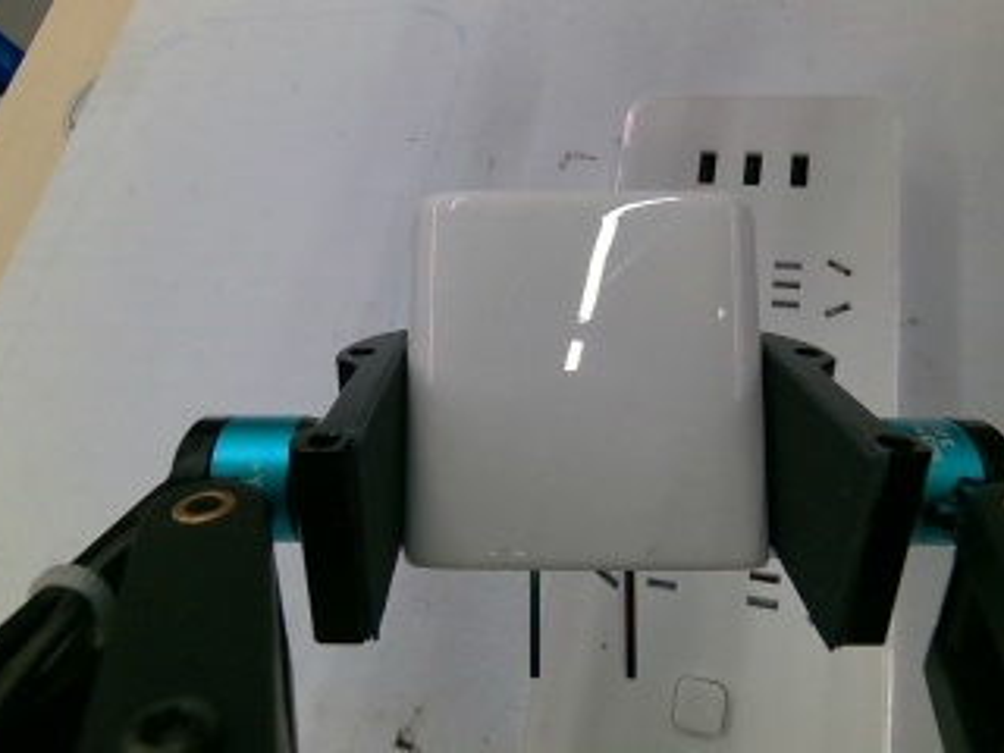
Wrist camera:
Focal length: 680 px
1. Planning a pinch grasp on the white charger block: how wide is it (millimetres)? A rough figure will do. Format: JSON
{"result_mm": 42}
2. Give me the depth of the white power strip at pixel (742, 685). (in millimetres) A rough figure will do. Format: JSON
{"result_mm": 166}
